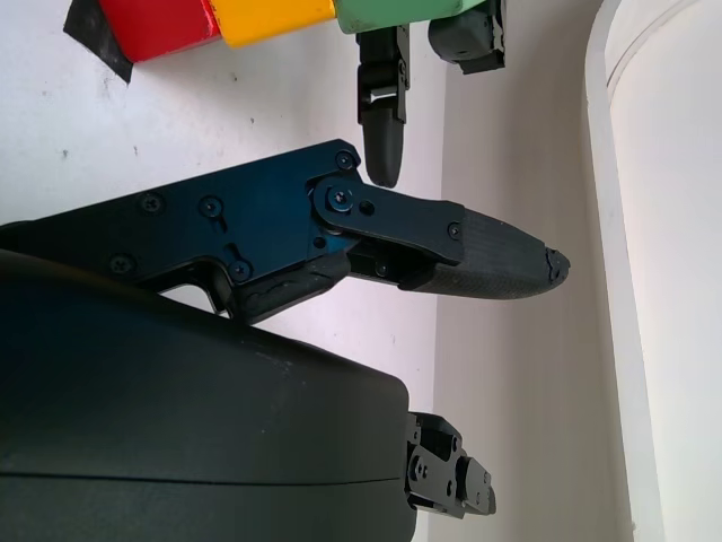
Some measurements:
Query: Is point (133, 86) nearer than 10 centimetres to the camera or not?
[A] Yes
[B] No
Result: [B] No
